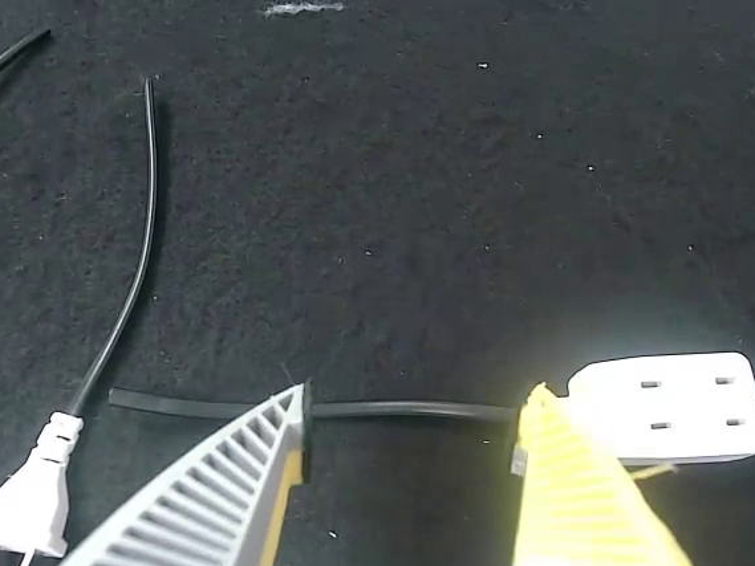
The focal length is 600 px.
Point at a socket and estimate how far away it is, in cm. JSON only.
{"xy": [665, 410], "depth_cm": 17.0}
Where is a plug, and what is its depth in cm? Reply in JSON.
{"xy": [28, 497], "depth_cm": 16.4}
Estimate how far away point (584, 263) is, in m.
0.211
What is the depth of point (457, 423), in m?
0.186
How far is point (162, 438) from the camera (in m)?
0.182
